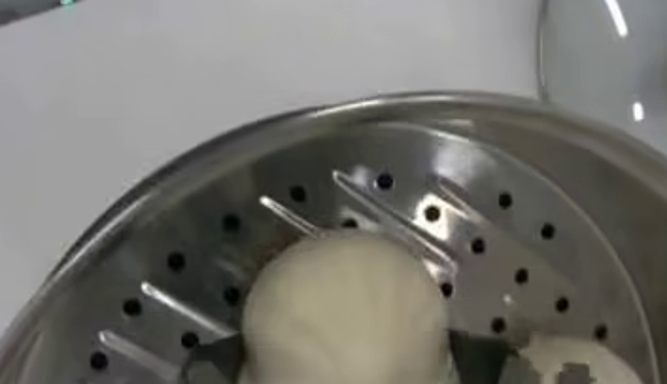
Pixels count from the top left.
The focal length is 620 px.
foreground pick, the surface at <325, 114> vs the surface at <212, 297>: the surface at <325, 114>
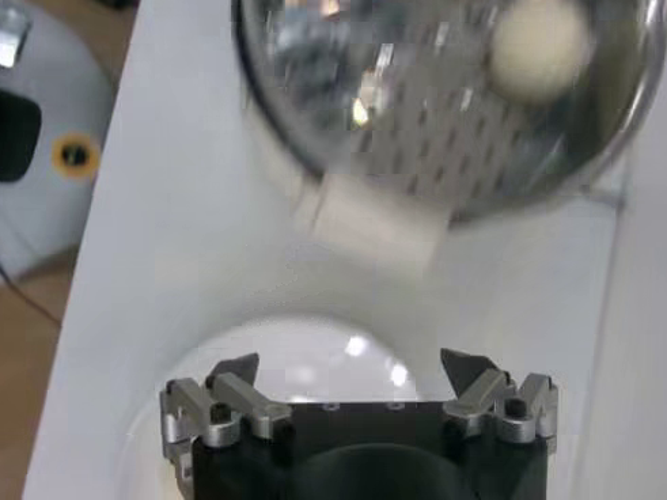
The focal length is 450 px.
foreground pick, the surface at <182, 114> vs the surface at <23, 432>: the surface at <182, 114>
